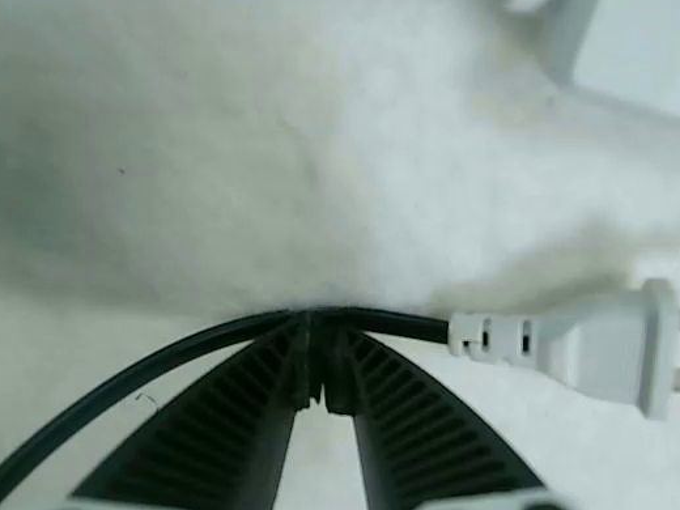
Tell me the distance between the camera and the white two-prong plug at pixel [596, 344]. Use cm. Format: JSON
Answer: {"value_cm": 12.4}
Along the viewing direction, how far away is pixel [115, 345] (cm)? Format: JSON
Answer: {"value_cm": 15.4}
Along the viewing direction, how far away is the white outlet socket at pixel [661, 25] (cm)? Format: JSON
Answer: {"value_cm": 9.4}
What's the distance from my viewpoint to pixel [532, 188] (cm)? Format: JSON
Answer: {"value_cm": 13.0}
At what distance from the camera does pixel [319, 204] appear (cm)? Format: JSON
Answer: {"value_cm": 13.4}
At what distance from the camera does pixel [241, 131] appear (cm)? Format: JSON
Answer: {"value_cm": 12.6}
